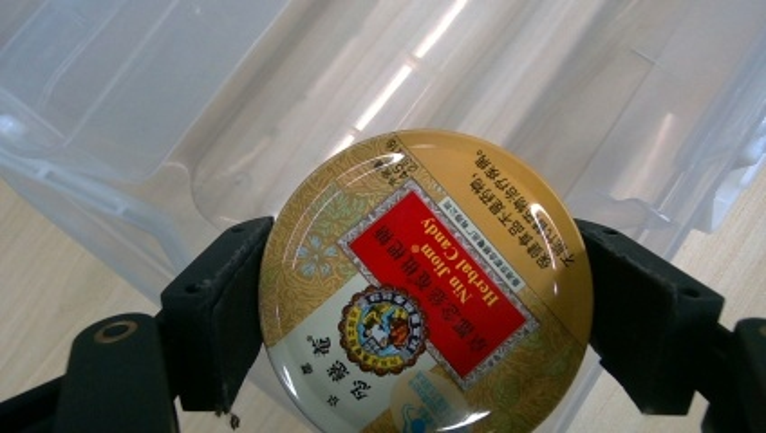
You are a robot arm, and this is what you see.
**Question:** Is the red label at (407,248) narrow enough to be grasped by fingers that can open only to 3 cm? Answer in JSON.
**Answer:** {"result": true}

**Question:** Camera directions only: what left/right, up/down and forward/back move takes the round candy tin at (427,291) to the red label at (407,248)? Measure in centimetres. Use signs: + is right and up and forward. Answer in JSON.
**Answer:** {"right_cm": -0.4, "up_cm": 0.8, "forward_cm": 0.0}

